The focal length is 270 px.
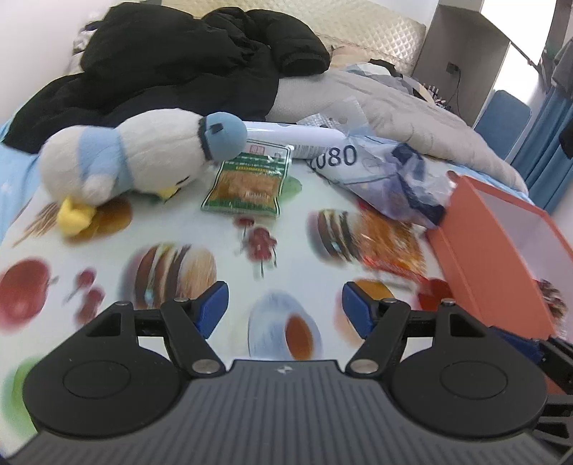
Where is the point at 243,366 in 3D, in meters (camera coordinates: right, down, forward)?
(-0.011, 0.035, 0.059)

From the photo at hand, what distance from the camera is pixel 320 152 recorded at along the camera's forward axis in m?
0.425

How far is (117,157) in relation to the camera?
0.765 feet

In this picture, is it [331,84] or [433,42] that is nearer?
[331,84]

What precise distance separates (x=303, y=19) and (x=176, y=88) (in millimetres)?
1422

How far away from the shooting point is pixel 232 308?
0.782 feet

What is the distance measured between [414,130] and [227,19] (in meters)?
0.569

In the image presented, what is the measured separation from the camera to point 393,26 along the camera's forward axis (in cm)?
133.8

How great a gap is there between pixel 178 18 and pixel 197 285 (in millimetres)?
498

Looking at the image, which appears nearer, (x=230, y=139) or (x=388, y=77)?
(x=230, y=139)

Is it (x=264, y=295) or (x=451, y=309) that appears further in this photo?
(x=264, y=295)

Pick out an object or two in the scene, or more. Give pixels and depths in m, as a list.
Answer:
- green snack packet (249, 181): 0.359 m
- black coat (179, 64): 0.399 m
- plush penguin (143, 157): 0.248 m
- salmon box (498, 261): 0.237 m
- crumpled blue-white plastic bag (380, 175): 0.364 m
- white tube (297, 138): 0.410 m

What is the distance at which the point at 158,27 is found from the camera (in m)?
0.357

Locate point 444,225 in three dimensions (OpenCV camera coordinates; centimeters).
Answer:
(23.8, 0.0, 35.4)

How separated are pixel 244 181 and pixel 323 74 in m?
0.423

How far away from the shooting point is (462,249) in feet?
1.007

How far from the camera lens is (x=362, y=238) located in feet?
1.138

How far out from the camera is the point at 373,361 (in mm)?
62
